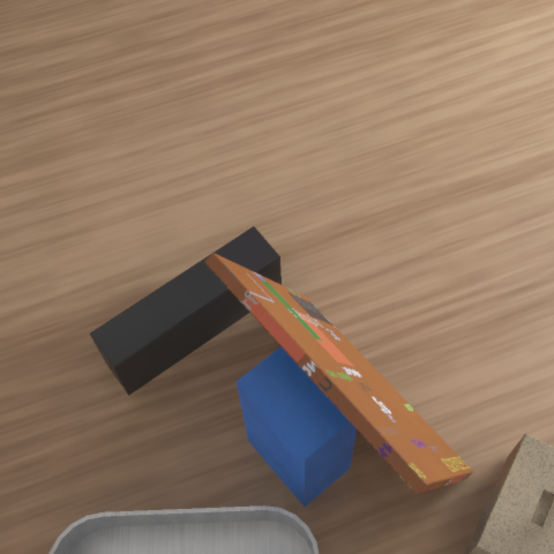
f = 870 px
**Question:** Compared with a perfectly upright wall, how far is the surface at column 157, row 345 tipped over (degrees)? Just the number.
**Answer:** 1

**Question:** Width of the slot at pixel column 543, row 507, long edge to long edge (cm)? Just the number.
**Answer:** 0.6

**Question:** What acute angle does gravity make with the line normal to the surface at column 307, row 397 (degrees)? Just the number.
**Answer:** 0

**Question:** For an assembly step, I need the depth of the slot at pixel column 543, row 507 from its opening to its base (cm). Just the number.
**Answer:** 0.4

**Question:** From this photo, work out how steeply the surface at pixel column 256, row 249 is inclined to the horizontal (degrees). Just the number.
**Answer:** 0

